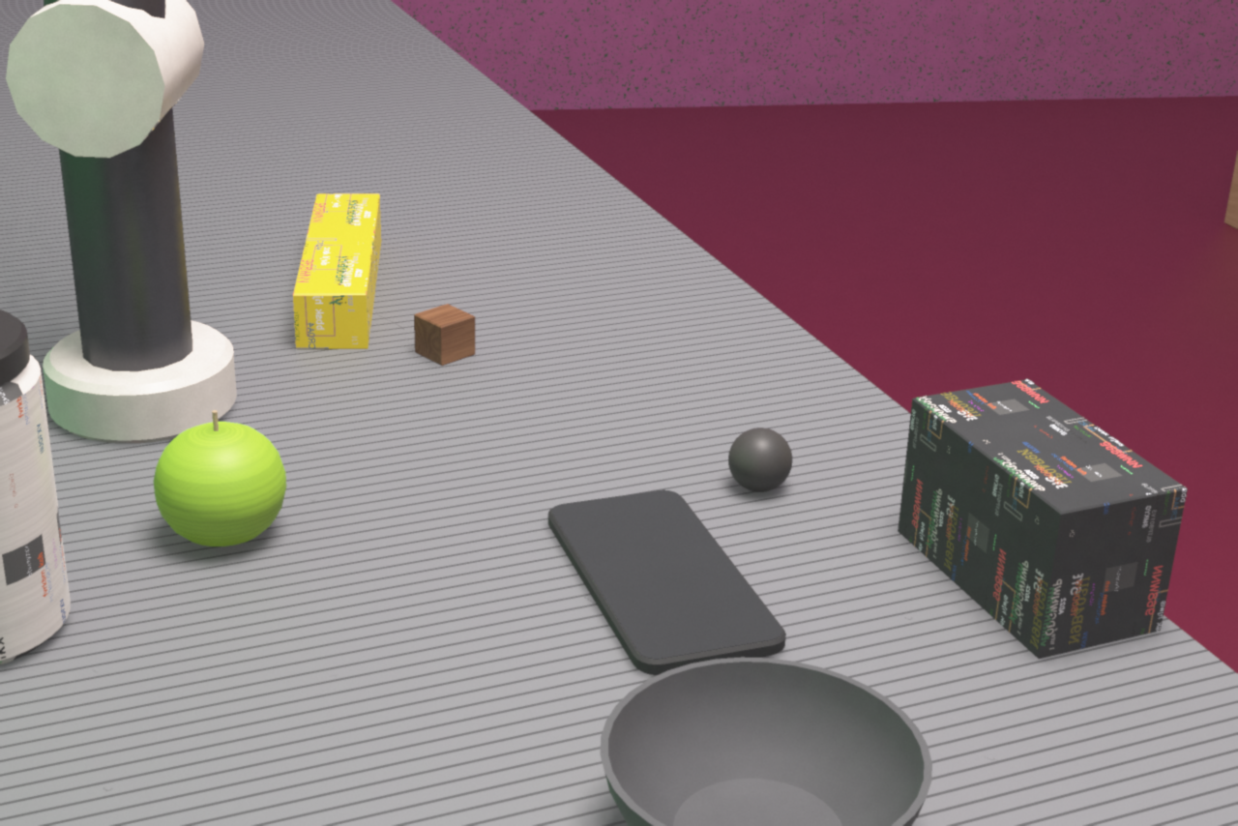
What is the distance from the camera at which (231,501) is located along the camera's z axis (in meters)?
0.825

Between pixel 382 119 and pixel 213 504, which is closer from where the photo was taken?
pixel 213 504

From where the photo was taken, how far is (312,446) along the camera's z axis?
3.134 feet

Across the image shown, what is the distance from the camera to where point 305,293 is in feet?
3.465

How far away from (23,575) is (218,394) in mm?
239

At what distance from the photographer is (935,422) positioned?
83.6 cm

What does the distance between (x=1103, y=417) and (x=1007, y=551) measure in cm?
217.9

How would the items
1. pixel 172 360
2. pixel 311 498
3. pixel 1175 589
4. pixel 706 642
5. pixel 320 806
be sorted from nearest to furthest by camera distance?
pixel 320 806 < pixel 706 642 < pixel 311 498 < pixel 172 360 < pixel 1175 589

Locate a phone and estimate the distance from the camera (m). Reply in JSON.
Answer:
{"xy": [663, 581], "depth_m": 0.821}

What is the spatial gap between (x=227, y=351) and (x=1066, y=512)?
0.480 meters

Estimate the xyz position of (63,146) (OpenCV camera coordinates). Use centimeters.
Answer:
(-28.2, -13.5, 88.5)

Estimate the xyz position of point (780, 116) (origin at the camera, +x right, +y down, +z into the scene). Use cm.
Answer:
(40.9, -75.2, 443.0)

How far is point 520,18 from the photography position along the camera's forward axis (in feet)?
14.166

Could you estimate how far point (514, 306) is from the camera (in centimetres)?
114.4

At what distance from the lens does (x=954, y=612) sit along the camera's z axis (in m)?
0.819

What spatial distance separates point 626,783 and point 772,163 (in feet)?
11.503

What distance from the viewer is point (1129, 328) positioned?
10.599 ft

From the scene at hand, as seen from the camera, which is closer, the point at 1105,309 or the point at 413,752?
the point at 413,752

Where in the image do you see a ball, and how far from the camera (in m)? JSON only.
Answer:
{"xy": [760, 459], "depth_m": 0.901}
